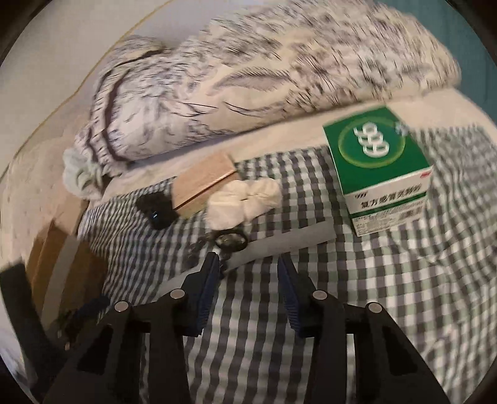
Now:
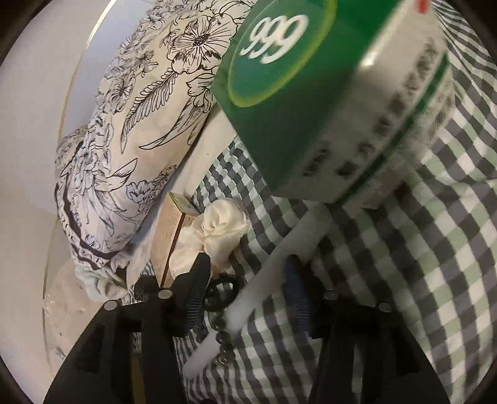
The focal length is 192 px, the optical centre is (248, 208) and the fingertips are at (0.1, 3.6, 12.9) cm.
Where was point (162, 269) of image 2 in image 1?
[185, 198]
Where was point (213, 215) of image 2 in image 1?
[263, 185]
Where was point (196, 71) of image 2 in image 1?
[302, 90]
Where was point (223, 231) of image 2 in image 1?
[262, 198]
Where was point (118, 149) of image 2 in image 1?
[207, 90]
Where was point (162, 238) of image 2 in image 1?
[199, 176]
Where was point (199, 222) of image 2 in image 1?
[250, 183]
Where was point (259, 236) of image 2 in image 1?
[283, 214]
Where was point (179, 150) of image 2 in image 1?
[244, 125]
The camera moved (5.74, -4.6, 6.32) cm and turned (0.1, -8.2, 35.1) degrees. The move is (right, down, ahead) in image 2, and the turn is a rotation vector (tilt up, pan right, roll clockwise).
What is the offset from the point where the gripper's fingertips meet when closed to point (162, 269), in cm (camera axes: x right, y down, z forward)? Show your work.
Match in image 1: (185, 198)
Lens distortion: too large to triangulate
Estimated depth ≈ 20.3 cm
Right of the camera ≈ -10.3 cm
Down from the camera ≈ 7.3 cm
From the fingertips = (right, down, depth) − fingertips = (-10.3, 7.3, 20.3) − (0.1, 3.6, 12.9) = (-10.4, 3.7, 7.4) cm
Between the fingers? no
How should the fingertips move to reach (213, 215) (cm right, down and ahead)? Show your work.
Match in image 1: (263, 185)
Lens distortion: small
Corrected for the turn = (263, 185) rotated by (-0.1, 8.2, -35.1) degrees = (273, 172)
Shift in x = 273 − 213 = 60 px
Pixels from centre = 273 − 248 = 25 px
Depth = (focal length × move right − pixels from centre × move ahead) ÷ shift = (192 × 5.74 − 25 × 6.32) ÷ 60 = (1102.08 − 158) ÷ 60 = 944.08 ÷ 60 = 15.7 cm
Right of the camera = (x − centre x) × depth ÷ focal length = (213 − 248) × 15.7 ÷ 192 = -2.9 cm
Down from the camera = (y − centre y) × depth ÷ focal length = (215 − 208) × 15.7 ÷ 192 = 0.6 cm
From the fingertips = (right, down, depth) − fingertips = (-2.9, 0.6, 15.7) − (0.1, 3.6, 12.9) = (-3.0, -3.0, 2.8) cm
Between the fingers? no
